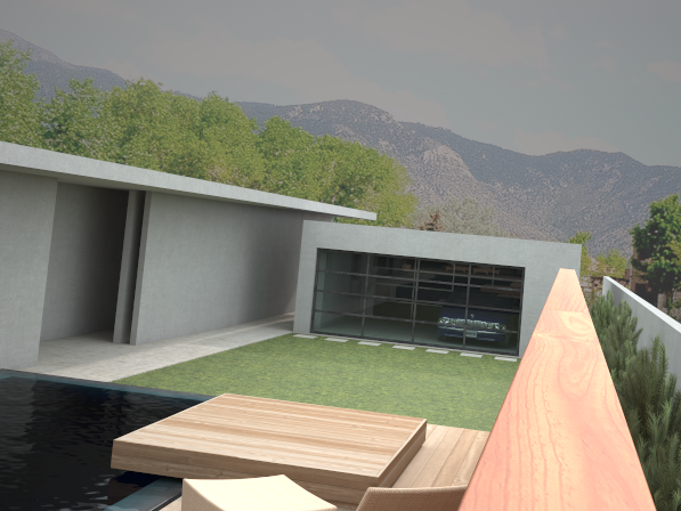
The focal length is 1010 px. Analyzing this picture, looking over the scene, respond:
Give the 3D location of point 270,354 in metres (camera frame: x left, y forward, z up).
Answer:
(1.39, 20.52, -1.95)

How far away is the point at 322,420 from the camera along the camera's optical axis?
360 inches

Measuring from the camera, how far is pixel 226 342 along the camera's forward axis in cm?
2164

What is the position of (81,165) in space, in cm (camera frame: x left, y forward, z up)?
(350, 1365, 121)

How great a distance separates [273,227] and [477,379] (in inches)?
397

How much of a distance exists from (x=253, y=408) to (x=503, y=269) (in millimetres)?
15664

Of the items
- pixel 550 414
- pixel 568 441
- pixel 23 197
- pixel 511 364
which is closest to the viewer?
pixel 568 441

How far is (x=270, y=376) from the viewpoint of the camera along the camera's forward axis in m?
17.3

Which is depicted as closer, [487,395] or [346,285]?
[487,395]

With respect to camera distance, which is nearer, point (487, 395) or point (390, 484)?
point (390, 484)

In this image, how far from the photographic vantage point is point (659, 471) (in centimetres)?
707

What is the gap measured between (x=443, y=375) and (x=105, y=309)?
7359 millimetres

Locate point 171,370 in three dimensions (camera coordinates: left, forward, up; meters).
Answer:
(2.80, 17.11, -1.88)

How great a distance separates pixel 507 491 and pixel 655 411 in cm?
856

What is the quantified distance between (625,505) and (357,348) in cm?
2229

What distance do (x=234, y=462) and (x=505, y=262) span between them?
684 inches

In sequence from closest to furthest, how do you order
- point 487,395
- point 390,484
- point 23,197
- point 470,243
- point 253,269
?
point 390,484
point 23,197
point 487,395
point 470,243
point 253,269

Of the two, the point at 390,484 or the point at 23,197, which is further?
the point at 23,197

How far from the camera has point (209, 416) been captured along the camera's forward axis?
349 inches

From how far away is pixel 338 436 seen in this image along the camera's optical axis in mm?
8521

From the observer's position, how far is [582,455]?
3.29 feet

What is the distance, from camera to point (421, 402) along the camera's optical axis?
16102 mm

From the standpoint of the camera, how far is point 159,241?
20349 millimetres
